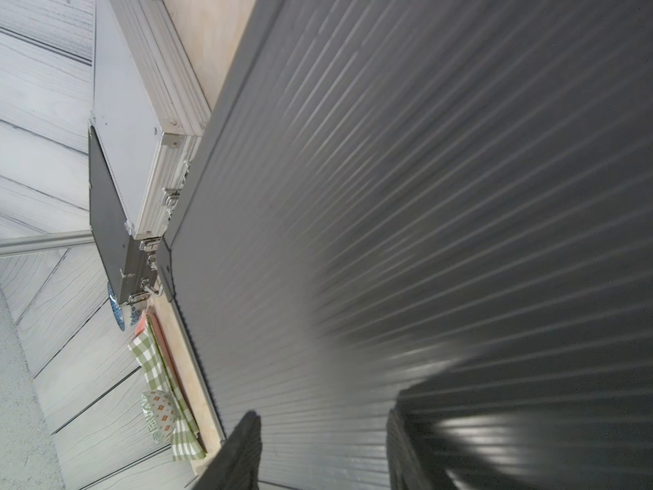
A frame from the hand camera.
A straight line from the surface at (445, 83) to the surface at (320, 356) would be 0.092 m long.
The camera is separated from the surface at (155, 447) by 0.683 m.
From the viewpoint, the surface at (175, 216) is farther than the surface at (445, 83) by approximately 0.120 m.
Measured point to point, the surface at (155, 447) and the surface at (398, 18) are 0.928 m apart.
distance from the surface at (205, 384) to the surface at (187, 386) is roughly 0.421 m
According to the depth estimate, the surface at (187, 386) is 0.538 m from the camera.
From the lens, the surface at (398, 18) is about 0.067 m away.
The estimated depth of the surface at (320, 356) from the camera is 0.107 m.
